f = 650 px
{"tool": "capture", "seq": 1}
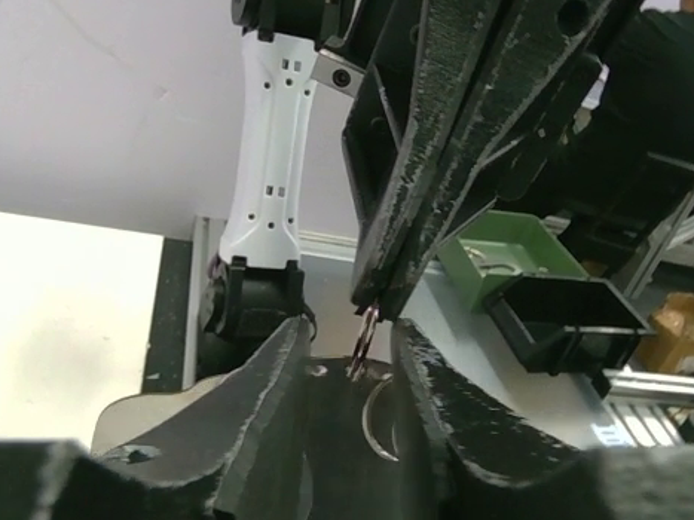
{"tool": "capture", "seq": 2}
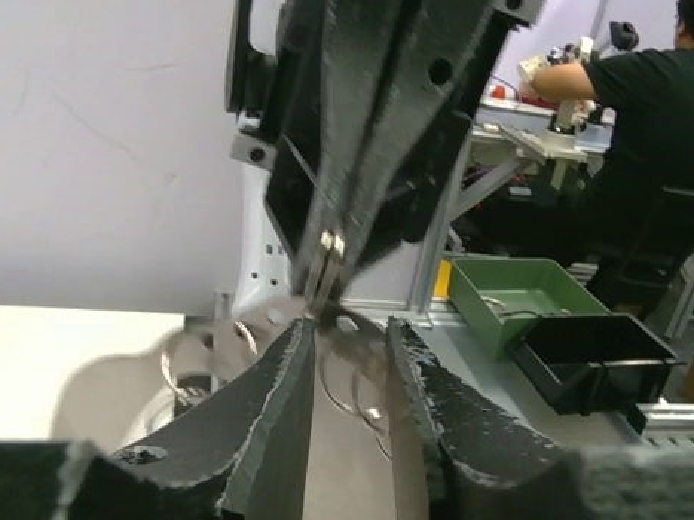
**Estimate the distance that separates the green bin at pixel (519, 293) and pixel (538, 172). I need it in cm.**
about 160.7 cm

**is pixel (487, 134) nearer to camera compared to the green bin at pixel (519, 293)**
nope

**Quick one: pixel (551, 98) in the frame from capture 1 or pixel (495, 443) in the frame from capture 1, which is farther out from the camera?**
pixel (551, 98) in the frame from capture 1

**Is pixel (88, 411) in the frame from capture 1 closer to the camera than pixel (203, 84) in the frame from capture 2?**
yep

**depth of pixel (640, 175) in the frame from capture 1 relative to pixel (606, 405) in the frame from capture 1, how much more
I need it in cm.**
about 105.6 cm

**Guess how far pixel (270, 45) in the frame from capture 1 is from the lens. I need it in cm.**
about 52.4 cm

